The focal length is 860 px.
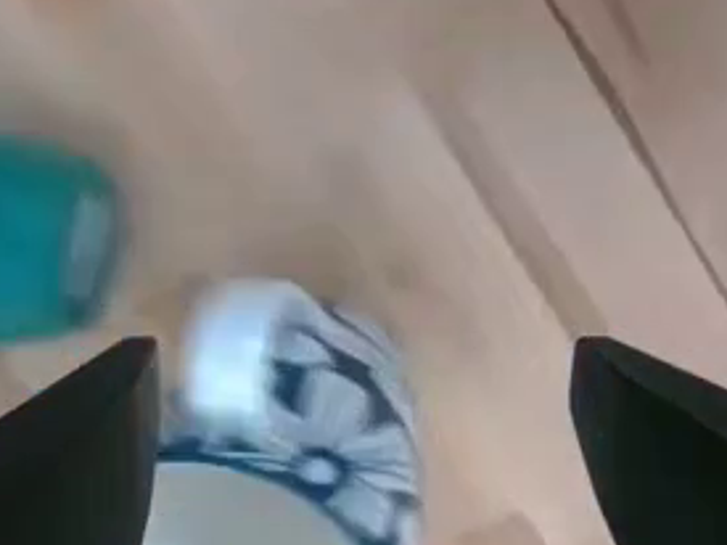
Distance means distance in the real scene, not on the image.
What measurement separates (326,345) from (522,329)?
6.9 cm

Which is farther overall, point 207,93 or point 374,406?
point 207,93

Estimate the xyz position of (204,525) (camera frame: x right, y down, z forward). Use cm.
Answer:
(-3.6, 5.7, 19.5)

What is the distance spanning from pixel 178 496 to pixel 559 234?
0.439ft

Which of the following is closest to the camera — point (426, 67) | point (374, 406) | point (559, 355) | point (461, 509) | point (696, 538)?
point (696, 538)

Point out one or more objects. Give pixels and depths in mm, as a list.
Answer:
- flowered mug [273,469]: 187 mm

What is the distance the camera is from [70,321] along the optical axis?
0.245m

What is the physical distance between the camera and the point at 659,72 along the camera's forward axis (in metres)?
0.237

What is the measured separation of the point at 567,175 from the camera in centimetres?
25.2

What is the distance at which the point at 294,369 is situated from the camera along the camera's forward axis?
21.2cm

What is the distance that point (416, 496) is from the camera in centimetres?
22.1

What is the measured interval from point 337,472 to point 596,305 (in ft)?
0.356

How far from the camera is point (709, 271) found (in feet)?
0.834

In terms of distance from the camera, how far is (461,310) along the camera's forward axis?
0.897 ft

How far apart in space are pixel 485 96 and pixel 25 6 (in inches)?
5.81

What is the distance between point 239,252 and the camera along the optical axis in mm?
281

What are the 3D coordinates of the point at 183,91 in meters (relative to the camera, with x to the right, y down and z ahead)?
(-0.057, -0.057, 0.264)

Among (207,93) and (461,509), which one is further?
(461,509)
